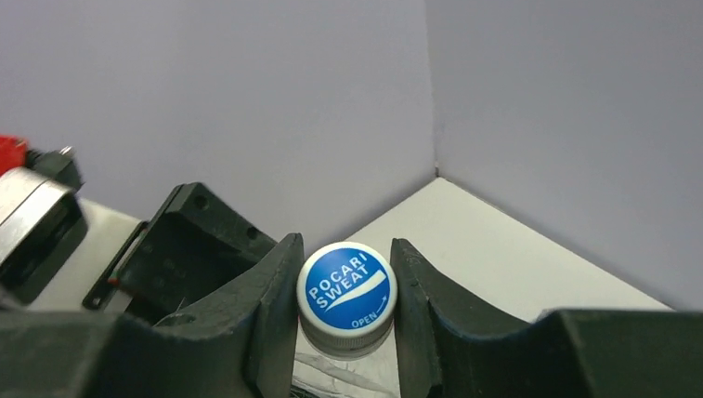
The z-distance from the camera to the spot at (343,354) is 11.7 cm.
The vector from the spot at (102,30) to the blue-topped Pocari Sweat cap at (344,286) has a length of 56.6 cm.
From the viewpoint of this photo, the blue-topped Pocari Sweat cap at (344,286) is 11.5 cm away.
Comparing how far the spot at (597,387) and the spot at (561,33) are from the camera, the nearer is the spot at (597,387).
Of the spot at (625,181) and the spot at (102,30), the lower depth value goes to the spot at (102,30).
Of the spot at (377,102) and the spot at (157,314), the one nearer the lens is the spot at (157,314).
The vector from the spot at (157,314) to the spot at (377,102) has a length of 71.2 cm.
